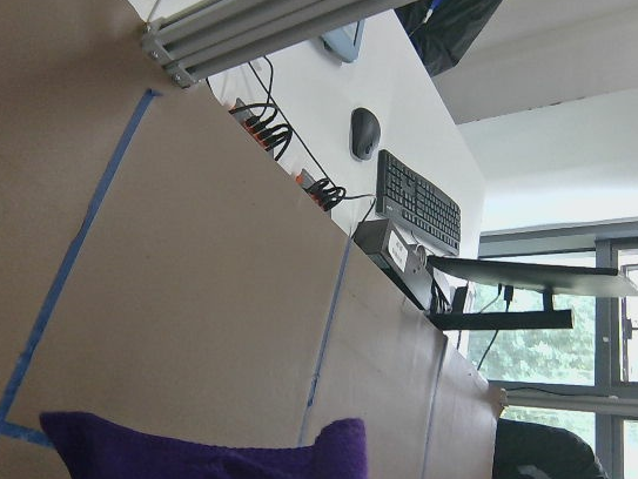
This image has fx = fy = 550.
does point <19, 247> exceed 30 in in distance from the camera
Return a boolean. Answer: false
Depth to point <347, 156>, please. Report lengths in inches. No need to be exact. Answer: 43 in
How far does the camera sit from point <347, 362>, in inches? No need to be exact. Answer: 33 in
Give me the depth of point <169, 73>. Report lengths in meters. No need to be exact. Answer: 0.58 m
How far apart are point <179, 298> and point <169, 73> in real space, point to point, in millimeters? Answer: 238 mm
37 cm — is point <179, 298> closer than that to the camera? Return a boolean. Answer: false
